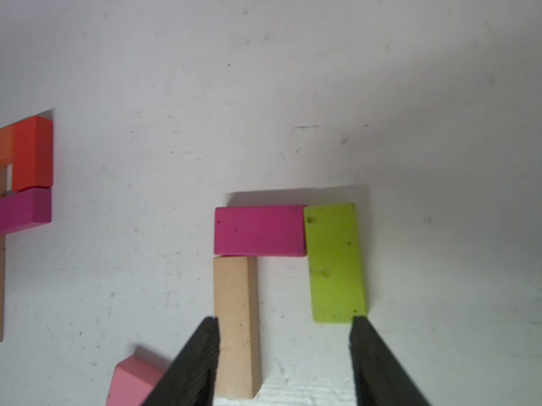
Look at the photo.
The magenta brick at (258, 230) within 40 millimetres of the fingers' ends? no
For the tan brick at (237, 327), what's the left/right correction for the gripper? Give it in mm. Just the number. Use signs: + is left. +29
can u tell if the lime-green brick at (337, 263) is left or right of gripper right
how far away is the lime-green brick at (337, 263) from the camera in this shot
Give it in mm. Just the number. 157
